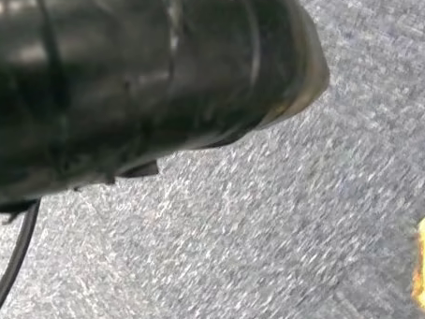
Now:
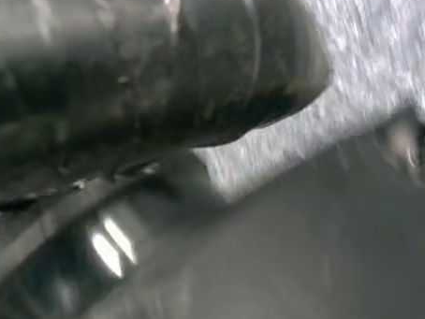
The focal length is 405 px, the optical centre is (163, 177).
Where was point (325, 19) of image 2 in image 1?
[352, 219]
